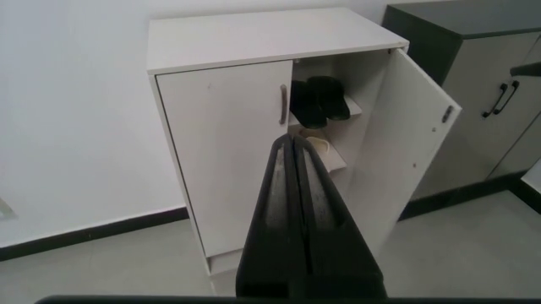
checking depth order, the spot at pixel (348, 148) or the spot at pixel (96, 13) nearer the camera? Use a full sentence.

Measured from the camera, the closer of the spot at pixel (348, 148) and the spot at pixel (96, 13) is the spot at pixel (96, 13).

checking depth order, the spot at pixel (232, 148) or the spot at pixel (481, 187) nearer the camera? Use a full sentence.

Measured from the camera, the closer of the spot at pixel (232, 148) and the spot at pixel (481, 187) is the spot at pixel (232, 148).

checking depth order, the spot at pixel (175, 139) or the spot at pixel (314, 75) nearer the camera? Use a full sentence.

Measured from the camera, the closer of the spot at pixel (175, 139) and the spot at pixel (314, 75) is the spot at pixel (175, 139).

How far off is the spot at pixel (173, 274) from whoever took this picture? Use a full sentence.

Seen from the camera, the spot at pixel (173, 274) lies at a depth of 868 mm.

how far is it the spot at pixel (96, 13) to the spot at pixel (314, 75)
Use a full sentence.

The Euclidean distance from the spot at pixel (96, 13) to the spot at pixel (314, 75) measures 513 mm.

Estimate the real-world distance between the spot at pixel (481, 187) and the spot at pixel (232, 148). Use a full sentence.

The actual distance between the spot at pixel (481, 187) and the spot at pixel (232, 148) is close to 1061 mm.

